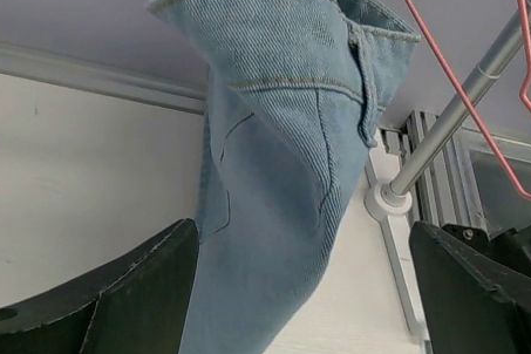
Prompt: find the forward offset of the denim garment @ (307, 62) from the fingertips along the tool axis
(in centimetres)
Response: 6.3

